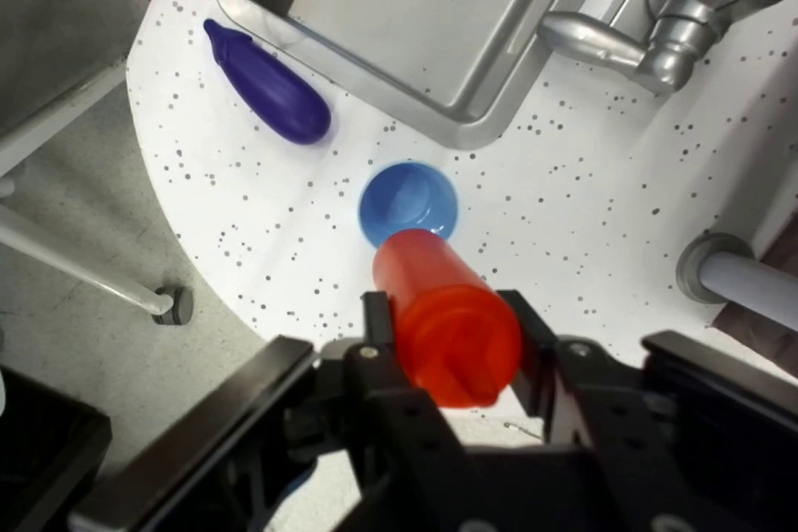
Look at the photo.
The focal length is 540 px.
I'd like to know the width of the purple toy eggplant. Approximately 2.8 cm.
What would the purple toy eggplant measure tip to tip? Approximately 7.8 cm.
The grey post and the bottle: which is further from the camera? The grey post.
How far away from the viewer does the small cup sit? Approximately 25.1 cm.
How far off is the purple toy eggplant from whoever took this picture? Approximately 28.5 cm.
